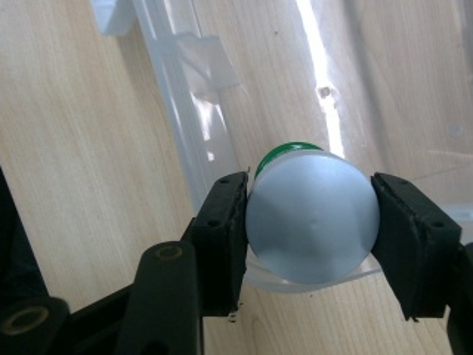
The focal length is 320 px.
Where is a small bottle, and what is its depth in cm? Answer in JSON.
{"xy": [312, 221], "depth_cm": 8.9}
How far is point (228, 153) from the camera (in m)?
0.21
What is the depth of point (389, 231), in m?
0.09
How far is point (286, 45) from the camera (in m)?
0.21
